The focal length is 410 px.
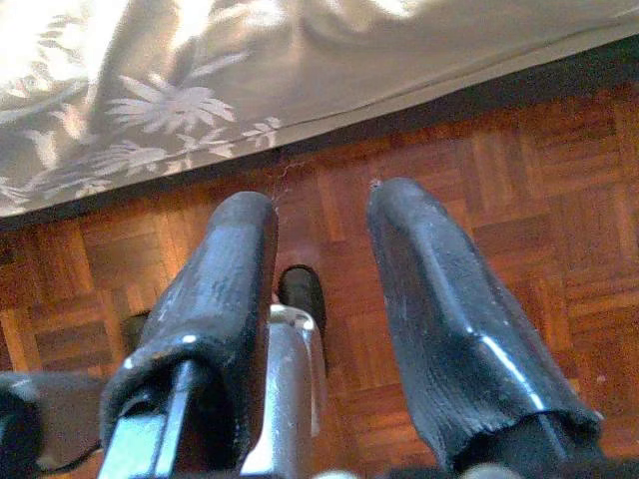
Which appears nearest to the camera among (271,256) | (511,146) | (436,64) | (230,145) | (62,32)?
(271,256)

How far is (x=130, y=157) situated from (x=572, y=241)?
0.675 meters

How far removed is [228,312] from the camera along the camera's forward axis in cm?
5.9

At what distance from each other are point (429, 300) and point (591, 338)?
78.6cm

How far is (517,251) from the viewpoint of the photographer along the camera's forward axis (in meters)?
0.674

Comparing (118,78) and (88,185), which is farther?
(88,185)

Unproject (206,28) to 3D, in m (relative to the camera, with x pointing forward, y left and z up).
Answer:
(0.250, 0.070, 0.128)

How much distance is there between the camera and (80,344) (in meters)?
0.721

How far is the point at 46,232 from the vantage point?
2.321 ft

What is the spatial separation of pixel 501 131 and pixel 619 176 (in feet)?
0.678

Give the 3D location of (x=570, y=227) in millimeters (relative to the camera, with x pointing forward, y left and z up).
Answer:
(665, -421, 12)

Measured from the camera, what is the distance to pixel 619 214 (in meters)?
0.658

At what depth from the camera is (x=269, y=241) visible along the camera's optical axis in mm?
79

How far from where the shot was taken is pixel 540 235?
26.36 inches

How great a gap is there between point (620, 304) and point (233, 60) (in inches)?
28.98

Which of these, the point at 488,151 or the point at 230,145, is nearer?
the point at 230,145

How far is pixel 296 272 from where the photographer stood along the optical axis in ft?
2.183

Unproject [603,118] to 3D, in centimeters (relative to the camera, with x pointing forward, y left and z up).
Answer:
(64.4, -46.1, 18.7)

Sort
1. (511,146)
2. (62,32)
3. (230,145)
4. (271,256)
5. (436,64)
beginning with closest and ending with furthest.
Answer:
(271,256)
(62,32)
(436,64)
(230,145)
(511,146)

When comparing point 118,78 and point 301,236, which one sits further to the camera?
point 301,236

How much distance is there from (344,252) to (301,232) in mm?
82

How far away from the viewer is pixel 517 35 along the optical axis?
29.6 centimetres

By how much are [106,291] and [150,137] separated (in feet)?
1.508
